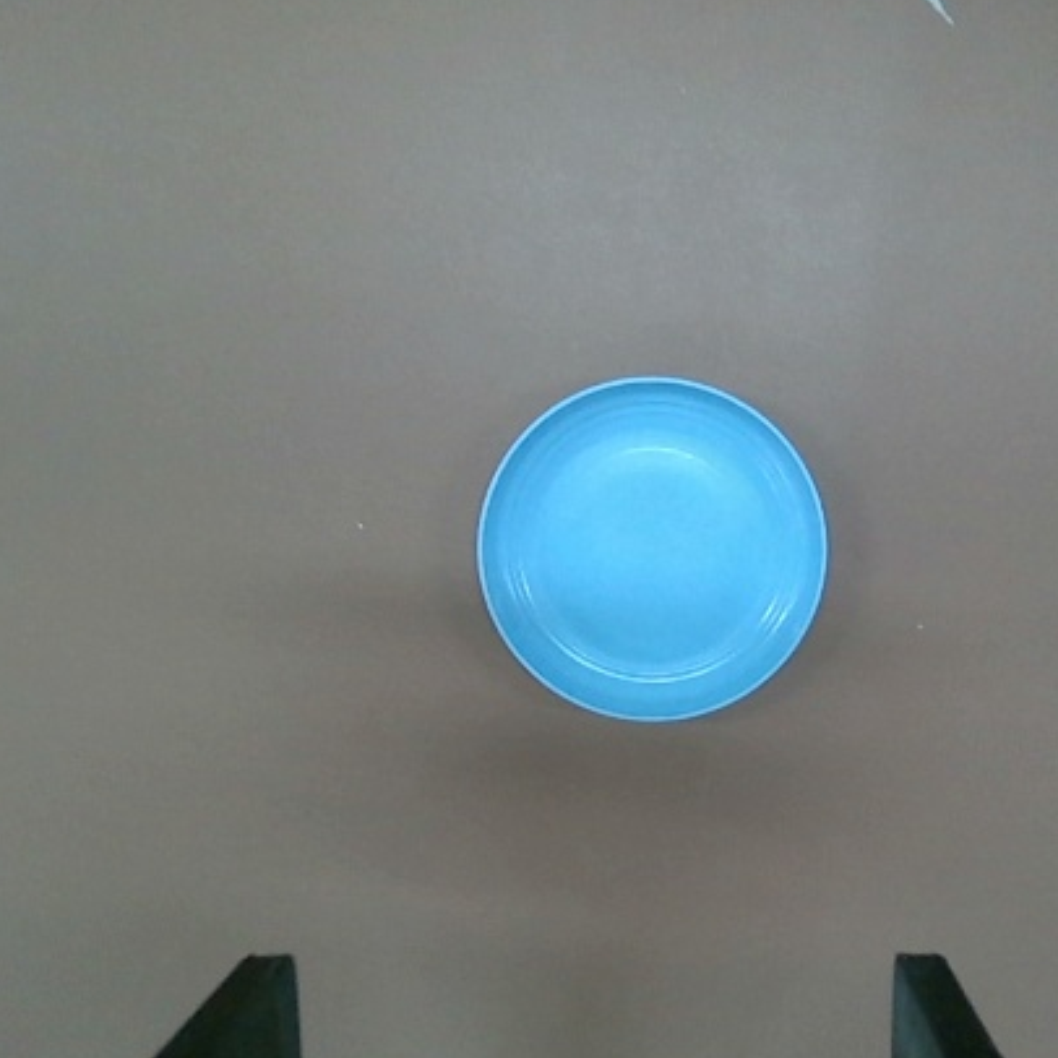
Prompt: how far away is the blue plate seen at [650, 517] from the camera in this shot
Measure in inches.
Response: About 23.0 in.

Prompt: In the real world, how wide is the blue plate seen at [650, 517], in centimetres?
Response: 19.4 cm

